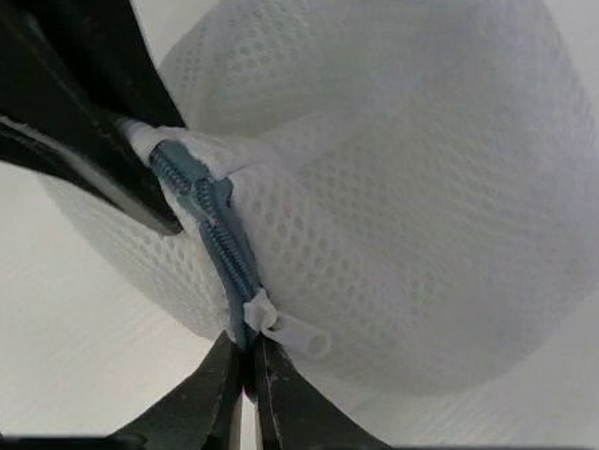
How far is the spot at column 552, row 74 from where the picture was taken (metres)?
Approximately 0.141 metres

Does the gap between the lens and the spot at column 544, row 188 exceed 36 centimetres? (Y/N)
N

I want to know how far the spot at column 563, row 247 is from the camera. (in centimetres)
Approximately 15.3 centimetres

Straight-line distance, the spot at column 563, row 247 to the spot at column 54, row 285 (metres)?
Approximately 0.250 metres

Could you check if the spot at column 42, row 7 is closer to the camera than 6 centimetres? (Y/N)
N

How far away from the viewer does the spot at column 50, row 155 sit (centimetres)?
Approximately 11.9 centimetres

